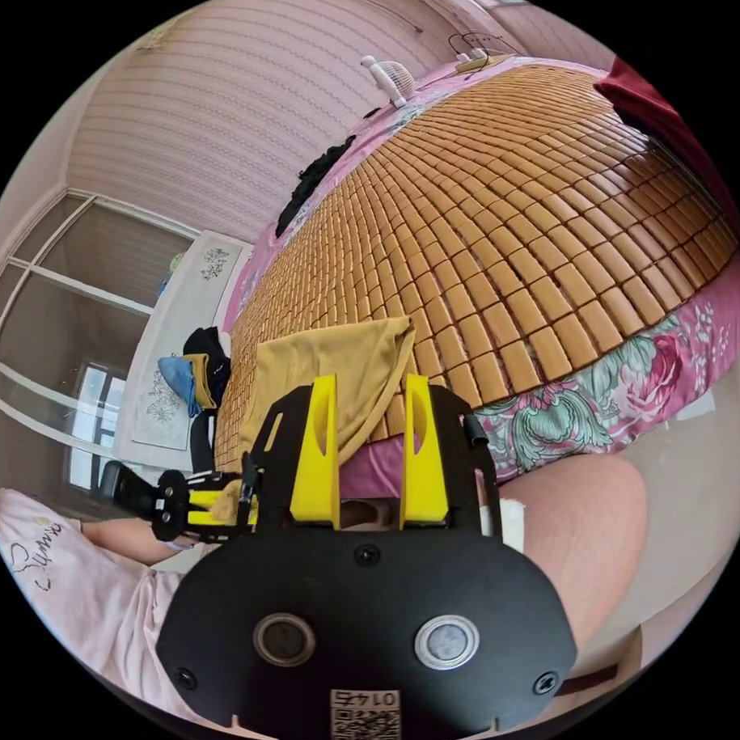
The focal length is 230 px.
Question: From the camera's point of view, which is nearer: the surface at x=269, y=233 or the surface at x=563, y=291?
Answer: The surface at x=563, y=291

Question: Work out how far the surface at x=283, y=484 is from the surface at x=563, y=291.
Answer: Approximately 23.5 cm

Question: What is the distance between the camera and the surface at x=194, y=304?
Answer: Approximately 132.6 cm

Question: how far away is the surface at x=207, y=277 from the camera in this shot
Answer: Approximately 145.0 cm

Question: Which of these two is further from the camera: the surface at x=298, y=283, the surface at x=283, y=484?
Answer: The surface at x=298, y=283

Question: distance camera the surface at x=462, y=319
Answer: Approximately 21.2 cm

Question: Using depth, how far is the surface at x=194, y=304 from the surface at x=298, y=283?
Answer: Approximately 133.3 cm

